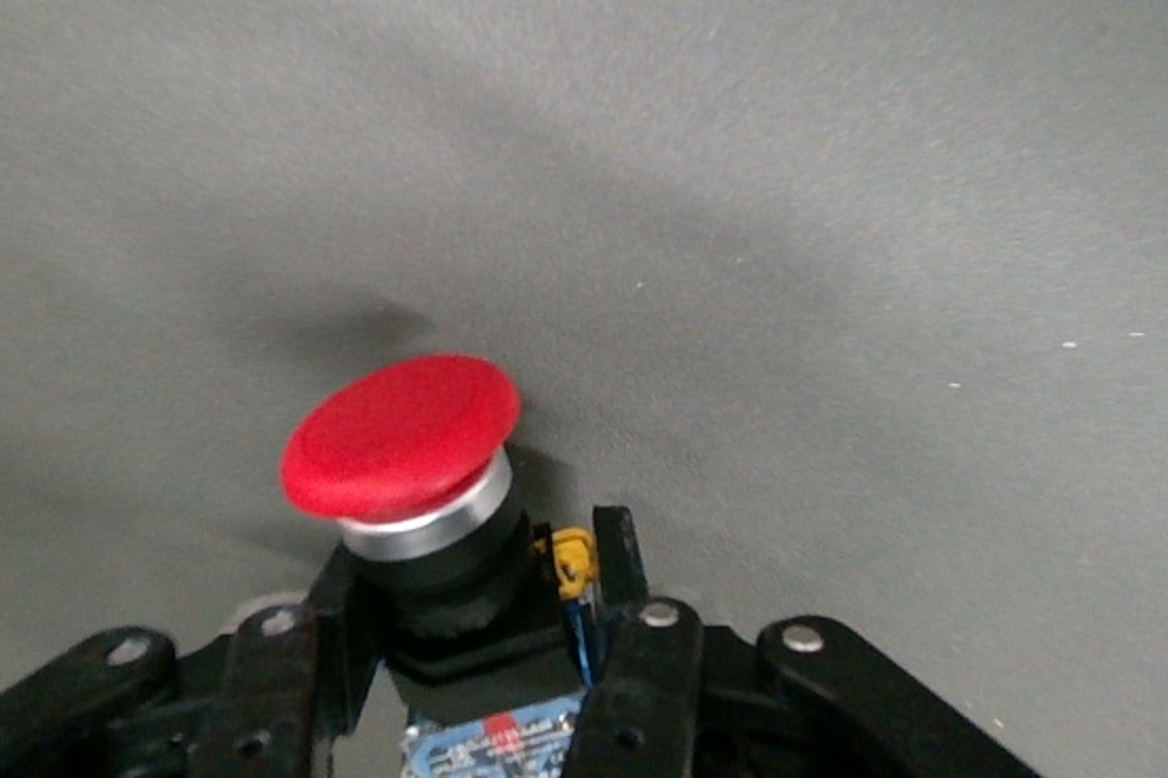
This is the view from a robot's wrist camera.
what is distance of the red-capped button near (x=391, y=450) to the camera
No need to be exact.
0.13 m
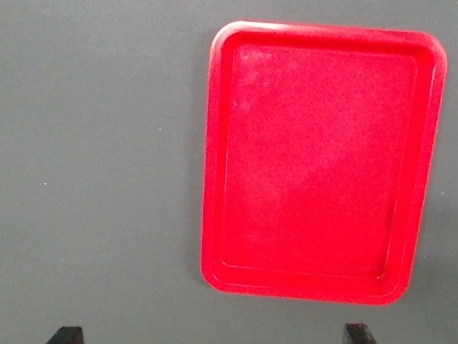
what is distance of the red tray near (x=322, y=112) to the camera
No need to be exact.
0.53 m
